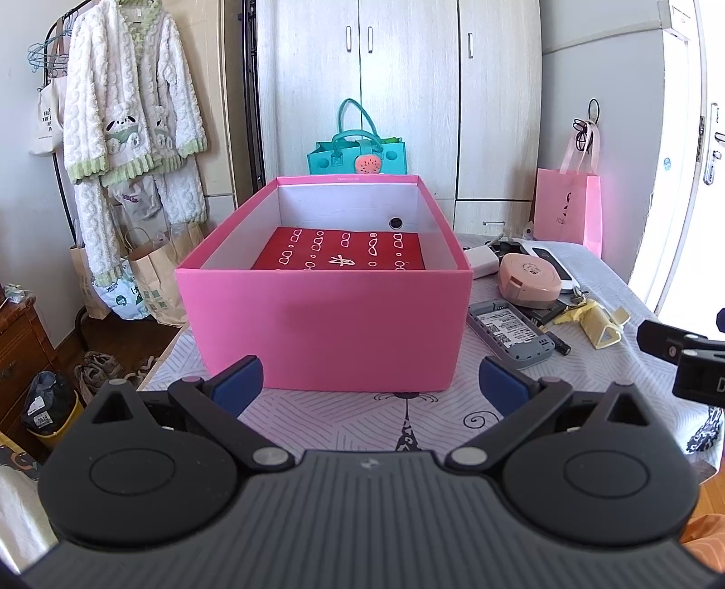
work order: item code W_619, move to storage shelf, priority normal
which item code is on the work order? W_619
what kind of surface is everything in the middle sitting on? a table with a light patterned cloth
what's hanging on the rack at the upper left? fluffy white pajamas with green trim
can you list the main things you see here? pink box, teal bag, pink bag, hard drive, keys, fluffy clothes, shoes, cabinet, gripper
How far off is the pink open box seen at (324, 317) from point (213, 57)? Around 133.4 cm.
closer one? point (627, 342) / point (213, 57) I'd say point (627, 342).
I want to know how far the point seen at (340, 256) is from the camera. Its depth is about 43.3 cm.
